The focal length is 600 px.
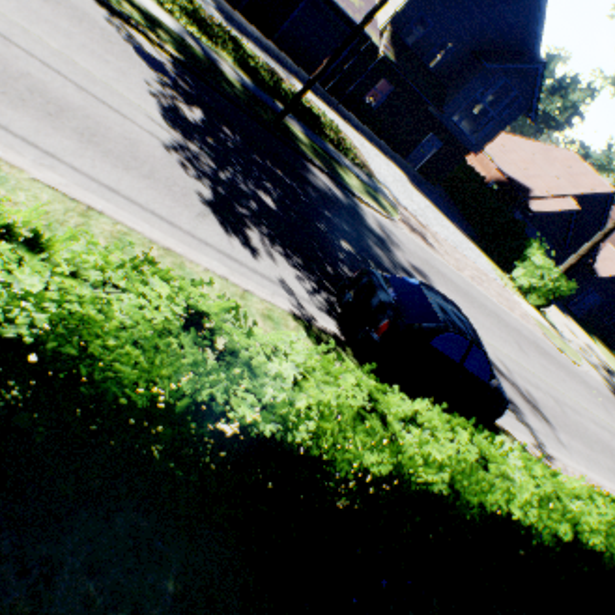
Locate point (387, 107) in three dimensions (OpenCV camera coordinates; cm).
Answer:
(446, -1118, 3287)

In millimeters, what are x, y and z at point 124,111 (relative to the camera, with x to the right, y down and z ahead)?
(-3402, -3674, 11012)

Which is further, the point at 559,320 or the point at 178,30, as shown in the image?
the point at 559,320

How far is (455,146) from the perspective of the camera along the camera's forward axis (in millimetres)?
35685

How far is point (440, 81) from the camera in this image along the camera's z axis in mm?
32450

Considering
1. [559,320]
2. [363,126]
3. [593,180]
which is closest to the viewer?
[363,126]

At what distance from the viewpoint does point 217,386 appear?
15.1 ft

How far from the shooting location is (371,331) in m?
10.5

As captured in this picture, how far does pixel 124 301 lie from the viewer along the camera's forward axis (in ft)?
14.5

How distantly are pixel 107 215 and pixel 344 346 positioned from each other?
4792 millimetres

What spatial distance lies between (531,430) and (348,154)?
12956mm

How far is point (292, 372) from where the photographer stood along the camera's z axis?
530 centimetres

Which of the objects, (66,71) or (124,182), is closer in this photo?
(124,182)

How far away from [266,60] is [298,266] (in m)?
16.0

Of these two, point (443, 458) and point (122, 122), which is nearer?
point (443, 458)

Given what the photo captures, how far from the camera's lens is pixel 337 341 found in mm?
10778

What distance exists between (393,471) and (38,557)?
10.4 feet

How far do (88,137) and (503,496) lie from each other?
7929mm

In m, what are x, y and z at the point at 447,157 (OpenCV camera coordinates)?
(8.53, -9.19, 36.11)

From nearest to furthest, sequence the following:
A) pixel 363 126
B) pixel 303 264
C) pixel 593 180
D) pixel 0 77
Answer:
pixel 0 77
pixel 303 264
pixel 363 126
pixel 593 180

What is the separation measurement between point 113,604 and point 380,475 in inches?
103

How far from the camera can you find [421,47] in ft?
102

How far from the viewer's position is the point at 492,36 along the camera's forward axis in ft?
103
